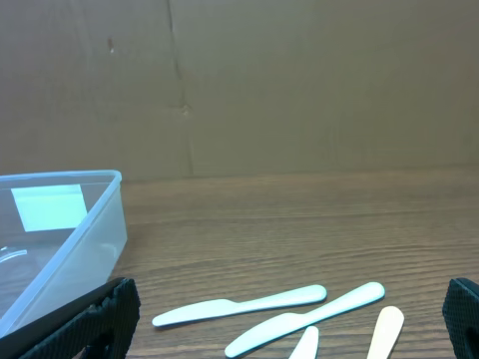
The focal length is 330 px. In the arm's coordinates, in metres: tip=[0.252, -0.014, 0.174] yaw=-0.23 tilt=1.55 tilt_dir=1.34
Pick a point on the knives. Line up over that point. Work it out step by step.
Knives: pixel (268, 305)
Spot straight below the gripper: below the image
Offset right in the image ≈ -0.021 m
Offset up in the image ≈ 0.172 m
Image right, in the arm's axes = (cos(yaw), sin(yaw)) = (cos(-0.23), sin(-0.23)) = (0.974, -0.228)
Image up, in the arm's axes = (-sin(yaw), cos(yaw)) = (0.228, 0.974)
Move = offset right × image right + offset up × image up = -0.021 × (0.974, -0.228) + 0.172 × (0.228, 0.974) = (0.019, 0.172) m
Goal = tip + move = (0.252, -0.014) + (0.019, 0.172) = (0.271, 0.158) m
Length of the move = √(0.019² + 0.172²) = 0.173 m
Lined up to begin with (within 0.02 m)? 0.173 ≥ 0.02, so no
